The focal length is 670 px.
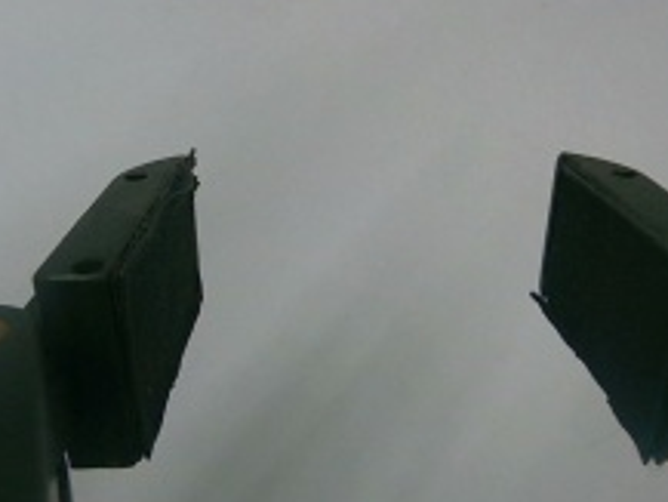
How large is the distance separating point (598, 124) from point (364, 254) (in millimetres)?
87

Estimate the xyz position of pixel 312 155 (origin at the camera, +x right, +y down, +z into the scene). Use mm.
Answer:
(-6, -27, 187)

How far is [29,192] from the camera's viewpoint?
0.567ft

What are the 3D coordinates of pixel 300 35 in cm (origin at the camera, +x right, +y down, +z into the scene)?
(-1.0, -6.6, 20.3)

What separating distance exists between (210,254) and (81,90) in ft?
0.203

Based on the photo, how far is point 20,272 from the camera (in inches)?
6.47

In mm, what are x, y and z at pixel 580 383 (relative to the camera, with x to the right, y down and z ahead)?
(63, 34, 171)

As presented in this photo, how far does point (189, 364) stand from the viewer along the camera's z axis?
0.161 metres

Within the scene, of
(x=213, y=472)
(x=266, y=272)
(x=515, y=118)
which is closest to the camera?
(x=213, y=472)

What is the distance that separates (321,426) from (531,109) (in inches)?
4.50

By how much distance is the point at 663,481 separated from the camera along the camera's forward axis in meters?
0.163

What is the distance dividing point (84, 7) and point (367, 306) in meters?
0.123

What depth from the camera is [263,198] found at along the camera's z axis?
0.180 meters

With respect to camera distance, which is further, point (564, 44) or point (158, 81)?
point (564, 44)

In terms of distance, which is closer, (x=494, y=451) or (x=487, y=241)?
(x=494, y=451)

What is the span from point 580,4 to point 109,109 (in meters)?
0.156

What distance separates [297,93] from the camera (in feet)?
0.639

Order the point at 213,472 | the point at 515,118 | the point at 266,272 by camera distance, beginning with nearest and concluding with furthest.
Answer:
the point at 213,472 < the point at 266,272 < the point at 515,118

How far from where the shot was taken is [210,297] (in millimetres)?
168

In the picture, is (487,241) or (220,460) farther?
(487,241)

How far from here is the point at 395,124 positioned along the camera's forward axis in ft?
0.639

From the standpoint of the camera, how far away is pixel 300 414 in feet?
0.523

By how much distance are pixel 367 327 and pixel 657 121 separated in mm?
116
